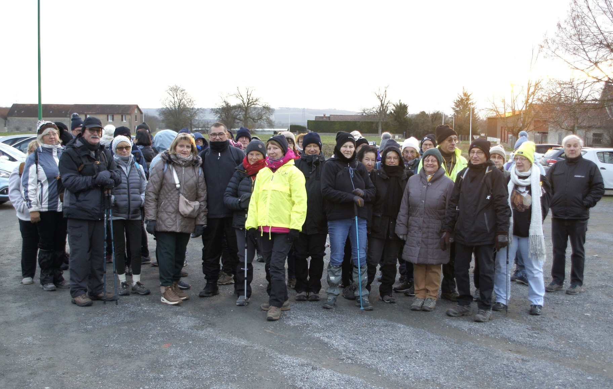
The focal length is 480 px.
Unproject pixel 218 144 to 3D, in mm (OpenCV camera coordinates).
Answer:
(-1106, -626, 6008)

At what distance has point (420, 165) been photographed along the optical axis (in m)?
5.99

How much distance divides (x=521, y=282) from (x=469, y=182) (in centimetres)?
226

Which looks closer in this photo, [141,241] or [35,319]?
[35,319]

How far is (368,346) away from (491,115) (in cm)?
4955

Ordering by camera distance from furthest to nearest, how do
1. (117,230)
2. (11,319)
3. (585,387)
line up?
(117,230) > (11,319) > (585,387)

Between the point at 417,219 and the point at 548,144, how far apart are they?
88.2ft

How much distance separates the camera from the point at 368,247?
5781mm

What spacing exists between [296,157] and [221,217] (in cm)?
123

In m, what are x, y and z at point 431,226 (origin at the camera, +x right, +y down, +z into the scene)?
(1.45, 0.37, 5.51)

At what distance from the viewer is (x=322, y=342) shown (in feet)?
14.9

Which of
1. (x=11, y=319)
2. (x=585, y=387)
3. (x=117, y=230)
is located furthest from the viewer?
(x=117, y=230)

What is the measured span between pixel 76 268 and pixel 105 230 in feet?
1.75

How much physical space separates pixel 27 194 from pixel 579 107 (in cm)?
2337

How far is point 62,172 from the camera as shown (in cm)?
546

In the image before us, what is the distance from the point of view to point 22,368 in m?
3.96

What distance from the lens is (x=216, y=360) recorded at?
4.15 meters

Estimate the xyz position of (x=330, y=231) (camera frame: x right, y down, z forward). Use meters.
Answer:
(0.29, 0.44, 5.67)

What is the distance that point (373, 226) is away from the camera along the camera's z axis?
5.73 m

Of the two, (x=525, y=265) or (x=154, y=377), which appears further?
(x=525, y=265)

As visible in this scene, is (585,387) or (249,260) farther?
(249,260)

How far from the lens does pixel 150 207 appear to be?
18.2 ft

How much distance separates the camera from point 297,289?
6000 mm
